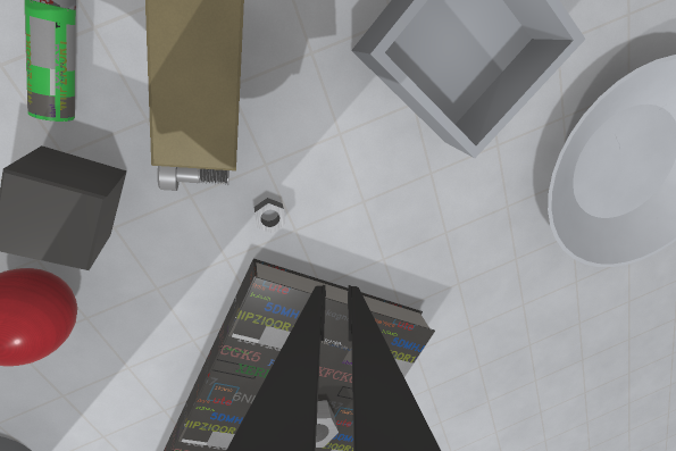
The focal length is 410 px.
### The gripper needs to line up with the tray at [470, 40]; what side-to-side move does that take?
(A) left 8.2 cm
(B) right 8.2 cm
B

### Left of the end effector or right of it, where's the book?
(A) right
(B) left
B

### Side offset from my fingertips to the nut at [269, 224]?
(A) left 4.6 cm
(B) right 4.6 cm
A

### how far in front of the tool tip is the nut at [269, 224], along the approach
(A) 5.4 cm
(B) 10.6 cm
B

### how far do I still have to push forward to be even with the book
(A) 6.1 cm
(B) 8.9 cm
A

